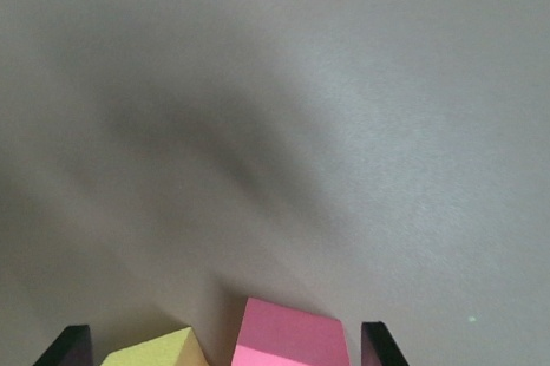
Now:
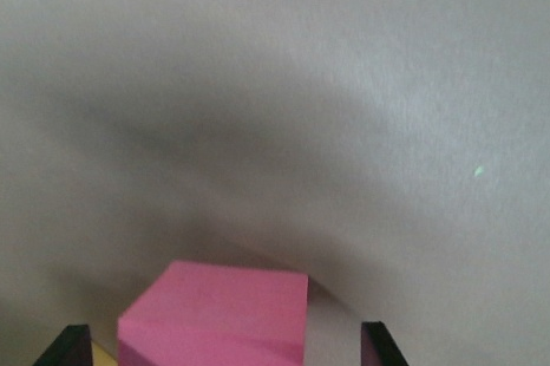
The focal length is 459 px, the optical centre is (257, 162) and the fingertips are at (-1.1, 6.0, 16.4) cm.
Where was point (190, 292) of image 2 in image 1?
[270, 328]
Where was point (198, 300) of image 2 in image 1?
[278, 336]
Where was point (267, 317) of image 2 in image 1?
[324, 353]
